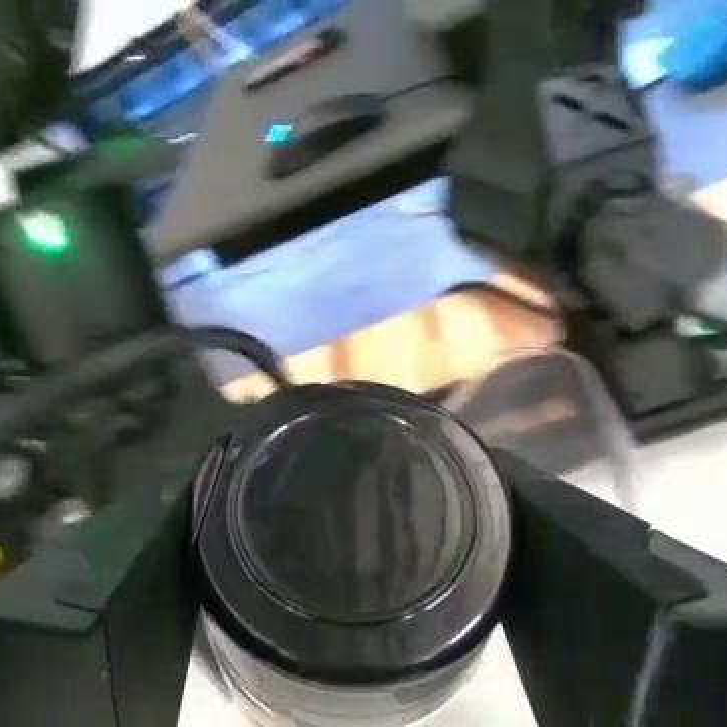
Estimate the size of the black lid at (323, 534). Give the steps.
Real span ≈ 4.0 cm
Opposite edges: (198, 534), (509, 534)
Span in pixels = 509 − 198 = 311 px
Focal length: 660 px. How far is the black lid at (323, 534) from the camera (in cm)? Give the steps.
Depth = focal length × real span / span in pixels = 660 × 4.0 / 311 = 8.5 cm
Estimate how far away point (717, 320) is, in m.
0.300
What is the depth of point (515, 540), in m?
0.085
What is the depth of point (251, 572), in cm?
8.3
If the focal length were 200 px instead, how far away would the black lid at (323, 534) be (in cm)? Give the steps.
Depth = focal length × real span / span in pixels = 200 × 4.0 / 311 = 2.6 cm
